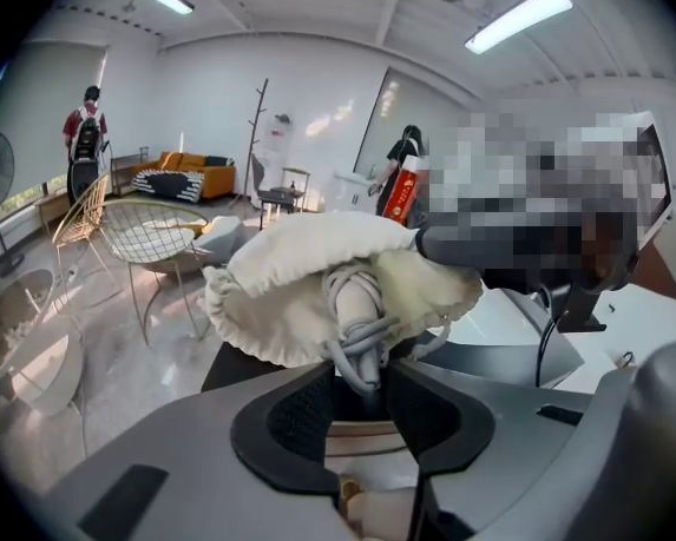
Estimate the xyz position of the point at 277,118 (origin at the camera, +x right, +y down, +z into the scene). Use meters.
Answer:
(-0.855, -2.039, 1.969)

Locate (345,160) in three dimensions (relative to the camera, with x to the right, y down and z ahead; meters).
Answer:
(0.076, -1.627, 2.425)

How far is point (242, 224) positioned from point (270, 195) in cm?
55.0

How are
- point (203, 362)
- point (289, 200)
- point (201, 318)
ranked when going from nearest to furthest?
point (203, 362) < point (201, 318) < point (289, 200)

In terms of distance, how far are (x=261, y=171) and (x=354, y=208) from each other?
1.27 meters

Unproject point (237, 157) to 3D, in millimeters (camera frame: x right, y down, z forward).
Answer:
(-1582, -1744, 2375)

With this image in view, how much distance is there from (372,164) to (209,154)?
8.583 ft

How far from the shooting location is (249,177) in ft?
7.72

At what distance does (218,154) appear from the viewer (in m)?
2.33

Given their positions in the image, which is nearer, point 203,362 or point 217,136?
point 203,362

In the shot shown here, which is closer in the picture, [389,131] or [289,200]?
[289,200]

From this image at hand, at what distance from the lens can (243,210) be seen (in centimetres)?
234.0

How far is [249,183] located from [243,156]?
0.49 meters

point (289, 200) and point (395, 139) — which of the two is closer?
point (289, 200)

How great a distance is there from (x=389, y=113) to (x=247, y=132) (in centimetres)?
212.7

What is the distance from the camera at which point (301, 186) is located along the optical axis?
89.56 inches

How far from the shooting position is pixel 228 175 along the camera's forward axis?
2.36 metres

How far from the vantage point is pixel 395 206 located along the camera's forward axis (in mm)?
416

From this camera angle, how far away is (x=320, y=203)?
273.1cm

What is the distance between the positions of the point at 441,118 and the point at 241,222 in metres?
3.21

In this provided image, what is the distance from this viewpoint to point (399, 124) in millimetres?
2181

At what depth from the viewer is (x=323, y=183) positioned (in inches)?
101.65

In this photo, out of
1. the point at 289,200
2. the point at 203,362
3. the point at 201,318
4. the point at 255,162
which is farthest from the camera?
the point at 289,200
